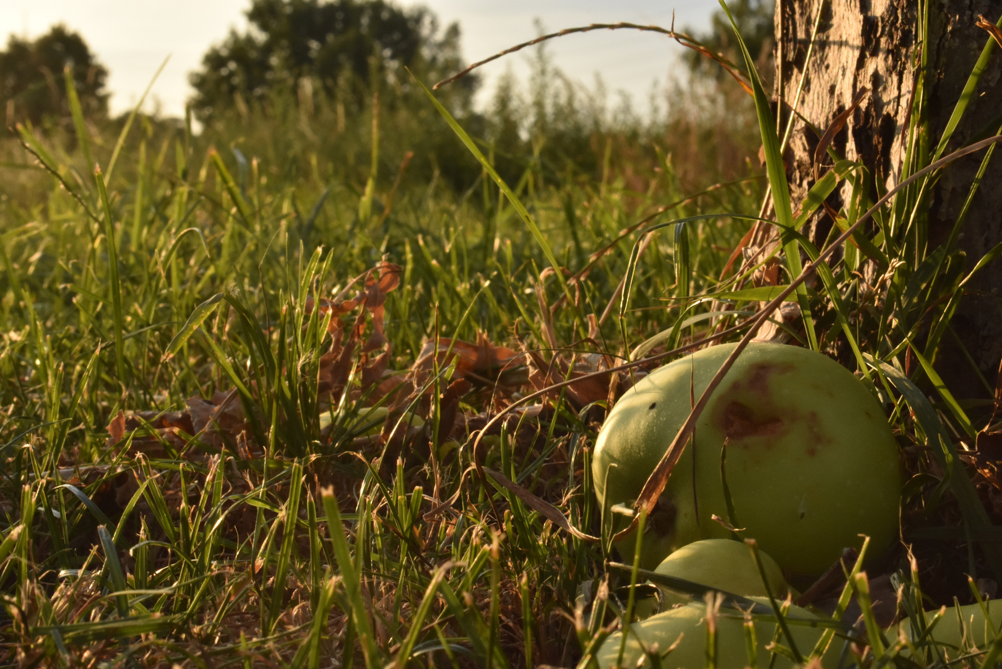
Prompt: Is the apple with red blemish at [767, 448] or is the green grass blade at [510, 200] the farther one from the camera?
Response: green grass blade

Prompt: Which one is farther, camera-wise: pixel [708, 559] or the dry grass blade at [609, 25]?
Response: dry grass blade at [609, 25]

Prompt: Report the point-to-point distance between the dry grass blade at [609, 25] and the apple with red blemish at [767, 448]. Measure in cm.
Response: 12.6

Prompt: Give me the depth of pixel [7, 497]. Measure in cm.
Response: 32.9

